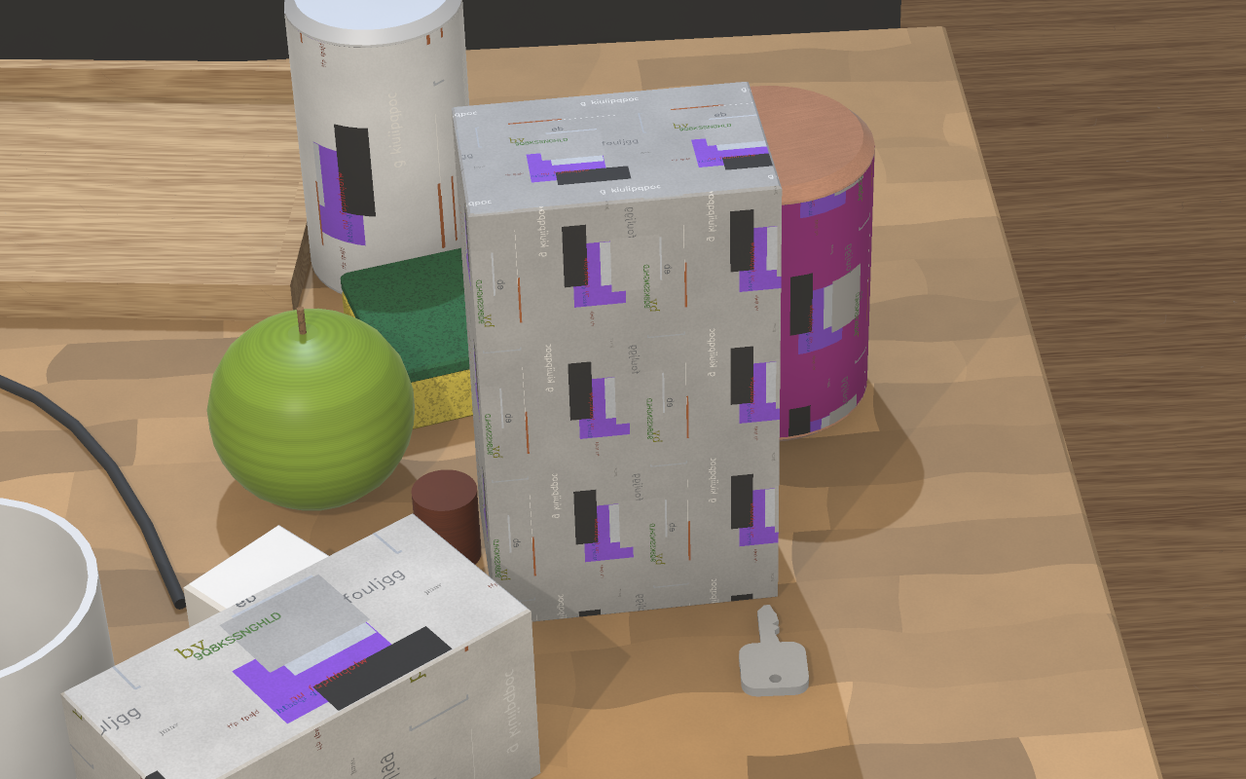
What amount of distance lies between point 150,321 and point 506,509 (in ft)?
0.776

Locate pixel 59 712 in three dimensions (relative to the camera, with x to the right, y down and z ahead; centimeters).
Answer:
(-16.7, 9.6, 86.3)

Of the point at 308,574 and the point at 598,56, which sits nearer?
the point at 308,574

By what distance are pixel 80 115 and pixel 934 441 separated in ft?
1.360

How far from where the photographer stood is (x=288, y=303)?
1.115m

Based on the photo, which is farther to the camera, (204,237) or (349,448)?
(204,237)

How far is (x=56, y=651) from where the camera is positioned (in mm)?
852

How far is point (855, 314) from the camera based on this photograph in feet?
3.389

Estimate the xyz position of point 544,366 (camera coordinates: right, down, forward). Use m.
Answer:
(-0.025, -0.007, 0.914)

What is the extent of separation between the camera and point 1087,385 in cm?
261.8

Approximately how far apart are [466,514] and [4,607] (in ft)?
0.517

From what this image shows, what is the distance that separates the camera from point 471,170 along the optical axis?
896 mm

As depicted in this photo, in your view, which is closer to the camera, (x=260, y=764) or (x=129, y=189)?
(x=260, y=764)

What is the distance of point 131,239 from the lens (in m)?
1.163

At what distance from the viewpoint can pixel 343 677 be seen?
85.6cm

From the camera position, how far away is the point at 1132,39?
3.102 m

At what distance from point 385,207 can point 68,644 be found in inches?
11.37
